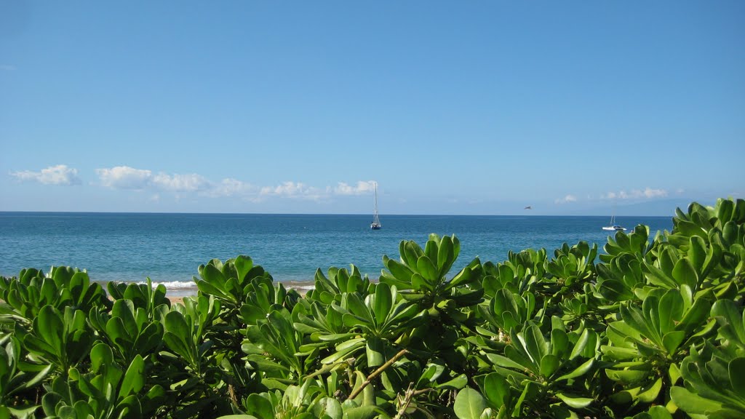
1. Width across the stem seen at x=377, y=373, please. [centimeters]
1.0 cm
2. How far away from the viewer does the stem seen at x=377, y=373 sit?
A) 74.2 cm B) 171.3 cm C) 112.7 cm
C)
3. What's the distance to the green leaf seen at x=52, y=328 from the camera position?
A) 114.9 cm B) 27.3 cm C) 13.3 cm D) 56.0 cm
A)
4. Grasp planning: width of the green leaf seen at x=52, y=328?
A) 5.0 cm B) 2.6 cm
A)
